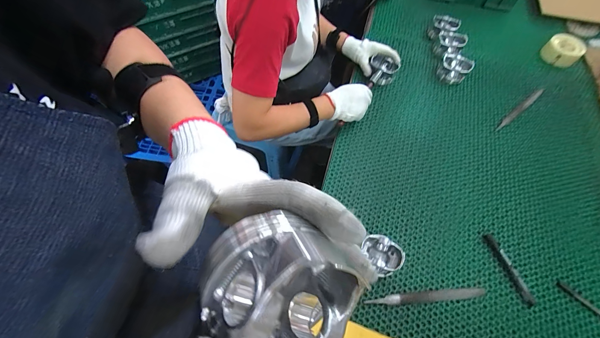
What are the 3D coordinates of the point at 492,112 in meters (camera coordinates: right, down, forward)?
(0.532, -0.157, 0.749)

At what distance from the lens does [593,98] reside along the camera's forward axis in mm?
763

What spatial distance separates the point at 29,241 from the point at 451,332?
61.9 centimetres

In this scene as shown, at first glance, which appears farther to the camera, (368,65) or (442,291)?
(368,65)

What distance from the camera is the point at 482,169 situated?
0.658m

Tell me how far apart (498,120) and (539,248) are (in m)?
0.336

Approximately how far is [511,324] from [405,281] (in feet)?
0.659

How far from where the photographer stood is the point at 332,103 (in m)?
0.638

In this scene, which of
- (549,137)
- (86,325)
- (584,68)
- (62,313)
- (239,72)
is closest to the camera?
(62,313)

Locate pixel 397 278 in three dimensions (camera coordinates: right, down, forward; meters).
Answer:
(0.196, 0.220, 0.547)

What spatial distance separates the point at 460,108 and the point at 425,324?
0.561 m

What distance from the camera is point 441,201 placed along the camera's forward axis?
2.031 feet

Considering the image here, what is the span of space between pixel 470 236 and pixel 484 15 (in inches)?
32.18

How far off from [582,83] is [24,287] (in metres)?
1.201

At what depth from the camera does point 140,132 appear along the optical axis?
269 mm

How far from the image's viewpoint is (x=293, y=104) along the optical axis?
24.68 inches

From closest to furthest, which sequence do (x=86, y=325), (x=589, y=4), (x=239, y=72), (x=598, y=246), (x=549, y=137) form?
(x=86, y=325)
(x=239, y=72)
(x=598, y=246)
(x=549, y=137)
(x=589, y=4)

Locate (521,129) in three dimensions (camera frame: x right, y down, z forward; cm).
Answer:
(57.8, -10.4, 71.0)

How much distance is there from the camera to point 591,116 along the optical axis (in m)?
0.732

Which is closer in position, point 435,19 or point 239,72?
point 239,72

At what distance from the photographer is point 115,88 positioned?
0.861ft

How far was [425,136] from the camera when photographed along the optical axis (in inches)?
27.64

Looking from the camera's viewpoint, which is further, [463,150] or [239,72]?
[463,150]
